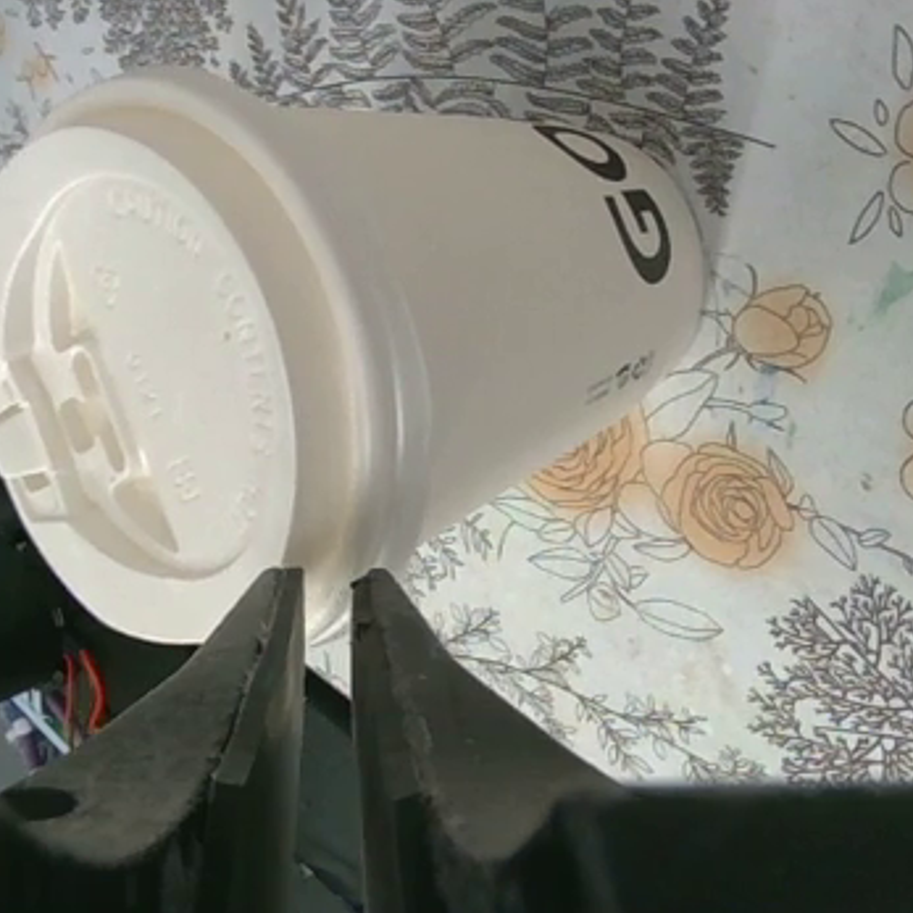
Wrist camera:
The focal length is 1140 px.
[request] Does the cup fit in 3 inches of space side to side?
[reply] no
[request] I'm wondering how far the cup at pixel column 309, row 314 is from the lid at pixel column 122, row 374.
[reply] 1.6 inches
[request] how far away is the lid from the camera in this shot
[reply] 6.6 inches
